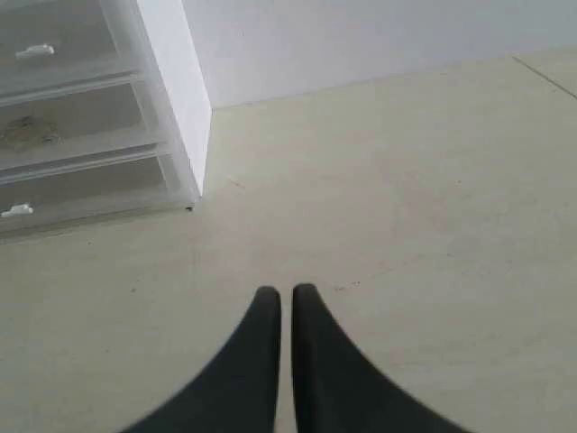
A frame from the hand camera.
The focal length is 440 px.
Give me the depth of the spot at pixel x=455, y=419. 0.254 m
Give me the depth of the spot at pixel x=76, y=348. 0.341 m
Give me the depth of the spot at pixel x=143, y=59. 0.392 m
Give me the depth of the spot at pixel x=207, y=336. 0.330 m
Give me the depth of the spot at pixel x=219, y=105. 0.668 m
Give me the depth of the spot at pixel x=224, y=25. 0.602 m
